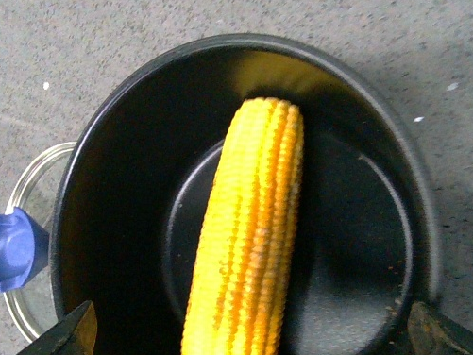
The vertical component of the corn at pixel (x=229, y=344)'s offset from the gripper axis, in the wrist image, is three inches down.
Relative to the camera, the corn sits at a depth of seven inches.
